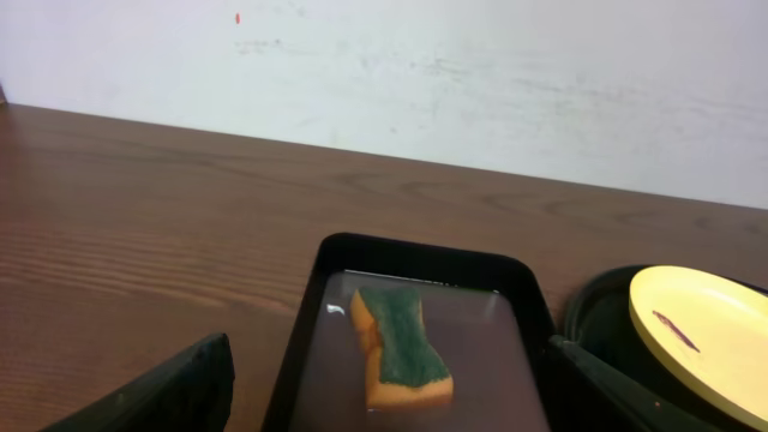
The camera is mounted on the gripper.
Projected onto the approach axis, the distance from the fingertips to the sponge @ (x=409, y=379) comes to 10 centimetres.
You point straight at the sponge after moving 1 centimetre to the right and 13 centimetres down.
